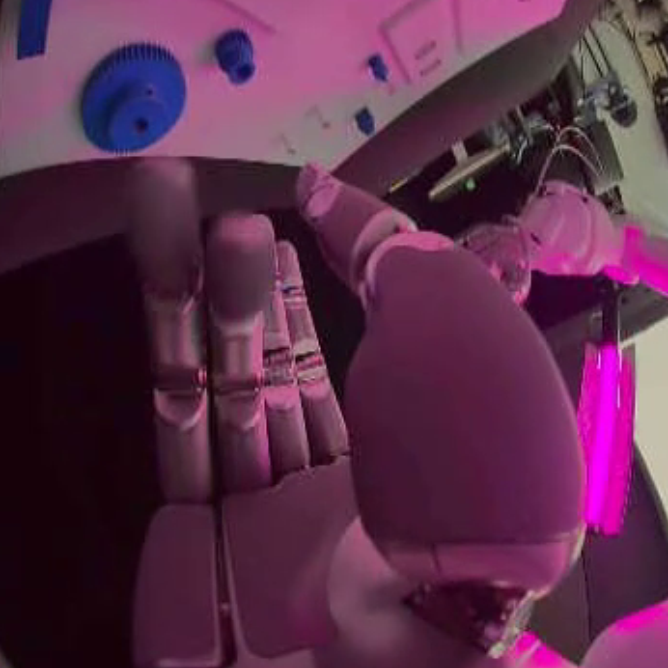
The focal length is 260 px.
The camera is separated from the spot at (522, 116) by 35.7 in.
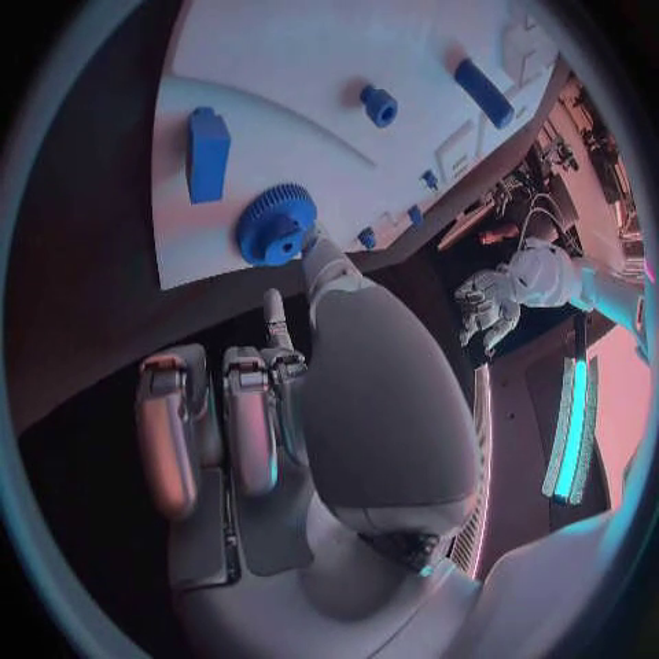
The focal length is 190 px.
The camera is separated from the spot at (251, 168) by 3.1 in.
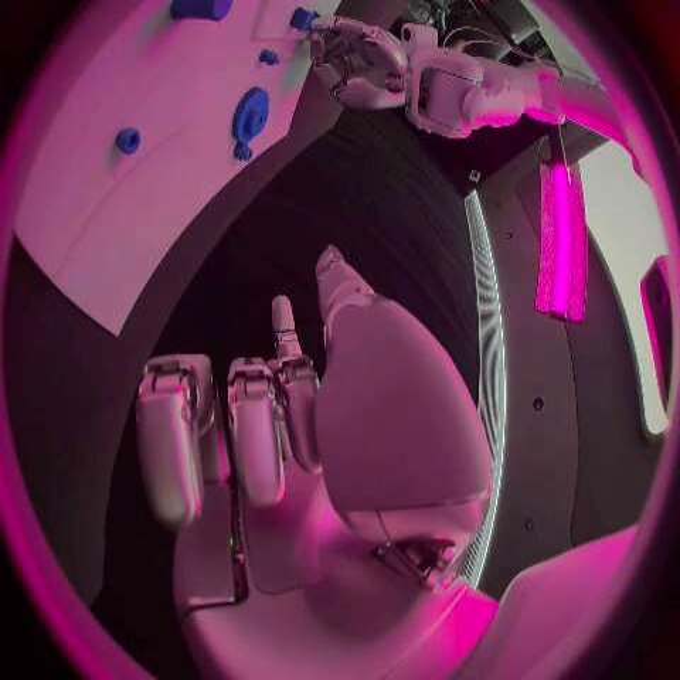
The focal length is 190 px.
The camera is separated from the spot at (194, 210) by 7.3 in.
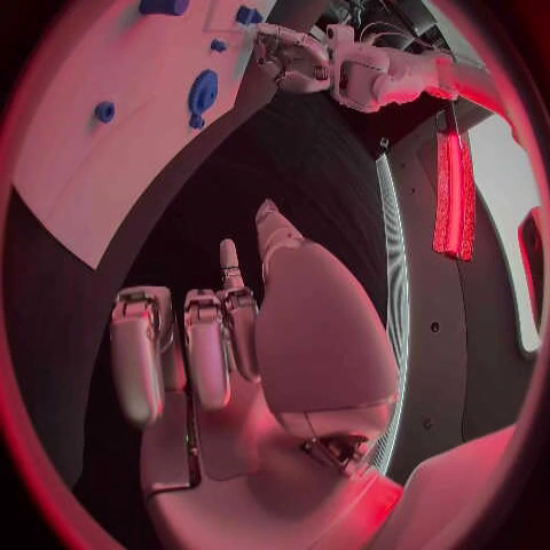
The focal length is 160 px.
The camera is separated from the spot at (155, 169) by 7.1 in.
